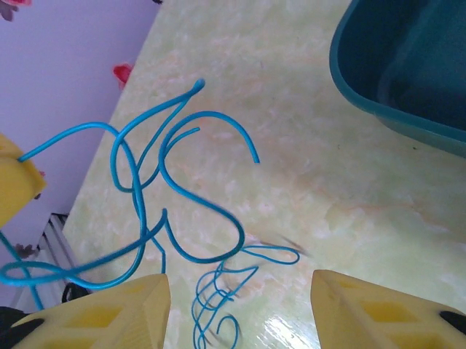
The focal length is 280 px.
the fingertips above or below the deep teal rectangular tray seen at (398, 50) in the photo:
Below.
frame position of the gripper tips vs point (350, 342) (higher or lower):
Higher.
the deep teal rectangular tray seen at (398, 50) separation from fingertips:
20.7 cm.
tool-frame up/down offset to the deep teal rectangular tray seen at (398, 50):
Up by 6.9 cm.
